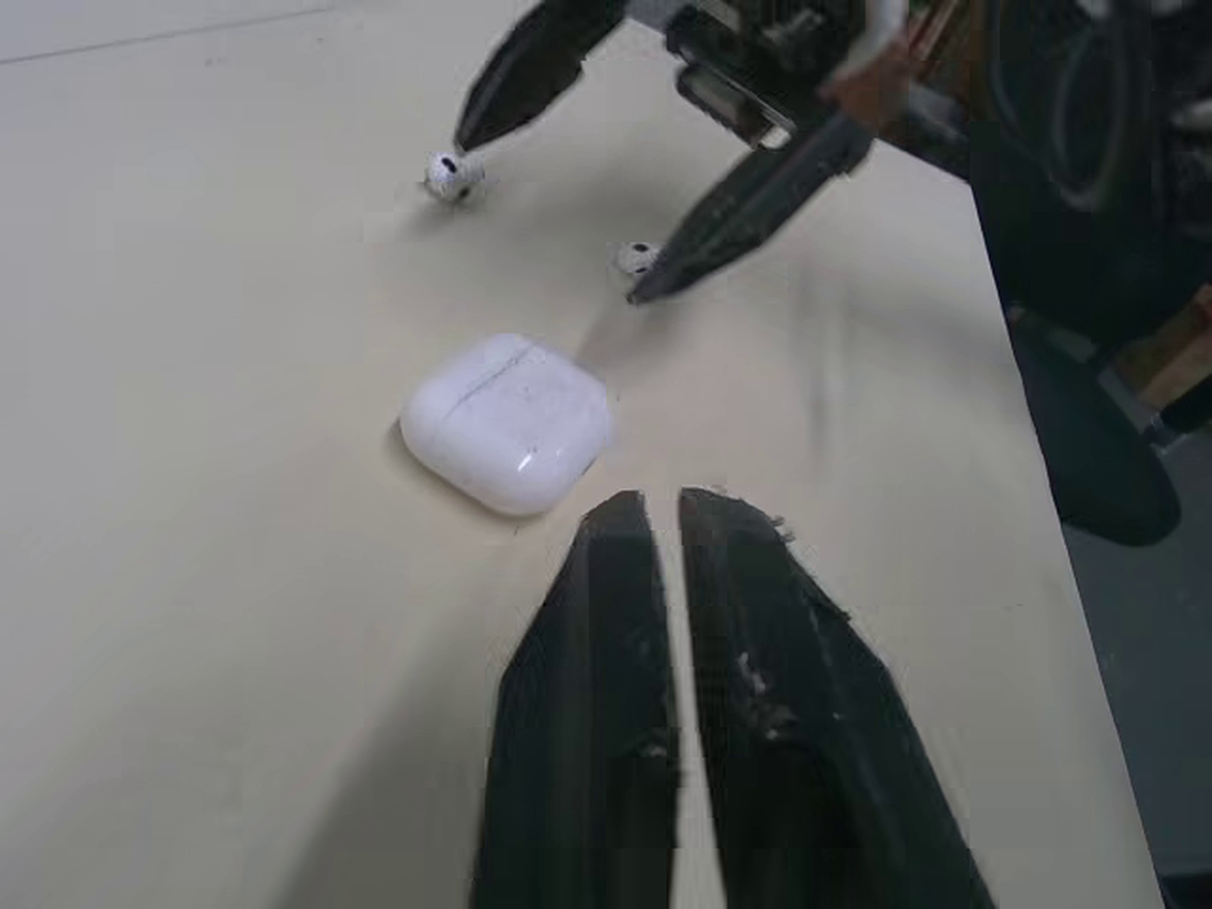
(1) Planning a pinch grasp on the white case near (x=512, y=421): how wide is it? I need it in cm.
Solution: around 4.2 centimeters
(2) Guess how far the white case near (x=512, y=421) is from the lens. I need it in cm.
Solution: around 17.6 centimeters
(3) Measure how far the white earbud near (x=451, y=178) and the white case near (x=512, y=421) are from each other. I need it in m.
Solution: around 0.130 meters
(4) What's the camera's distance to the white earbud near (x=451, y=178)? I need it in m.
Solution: around 0.264 meters
